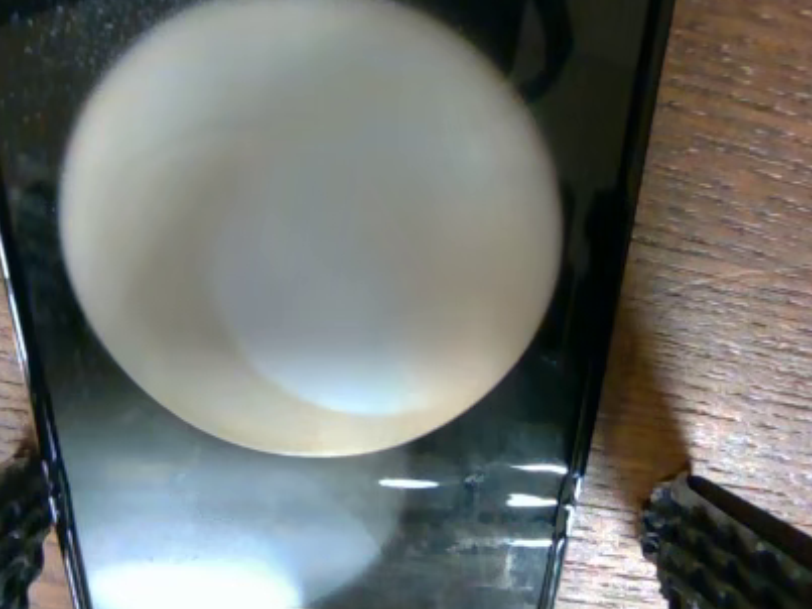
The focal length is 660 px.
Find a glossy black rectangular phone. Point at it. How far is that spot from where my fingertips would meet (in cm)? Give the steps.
Where the fingertips would meet: at (357, 505), depth ~ 9.5 cm
Glossy black rectangular phone: at (399, 541), depth ~ 9.8 cm
Ahead = object depth - fingertip depth = 9.8 - 9.5 = 0.3 cm
Right of the fingertips ~ 0.6 cm
Down from the fingertips ~ 0.7 cm
Straight-line distance = sqrt(ahead**2 + right**2 + down**2) = sqrt(0.3**2 + 0.6**2 + 0.7**2) = 1.0 cm
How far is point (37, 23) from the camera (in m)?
0.07
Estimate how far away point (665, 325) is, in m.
0.09
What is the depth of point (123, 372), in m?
0.09
